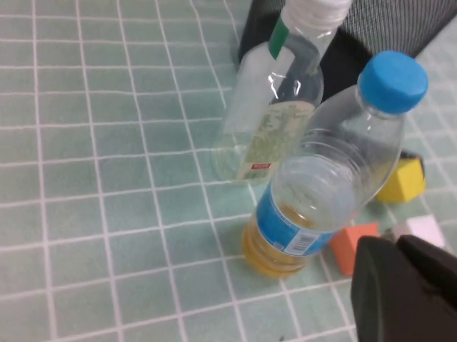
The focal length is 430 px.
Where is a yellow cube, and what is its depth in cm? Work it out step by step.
Pixel: (403, 182)
Edge pixels: (394, 203), (421, 157)
Size in the image = √((421 - 394)² + (203 - 157)²) = 53 px
Actual size ≈ 5.4 cm
Depth = focal length × actual size / size in the image = 430 × 5.4 / 53 = 43.8 cm
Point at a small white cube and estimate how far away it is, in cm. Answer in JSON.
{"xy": [425, 229], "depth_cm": 41.9}
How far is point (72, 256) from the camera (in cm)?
35.7
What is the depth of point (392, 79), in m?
0.22
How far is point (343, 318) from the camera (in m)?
0.38
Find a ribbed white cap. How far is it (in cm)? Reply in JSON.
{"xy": [316, 13], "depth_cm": 26.0}
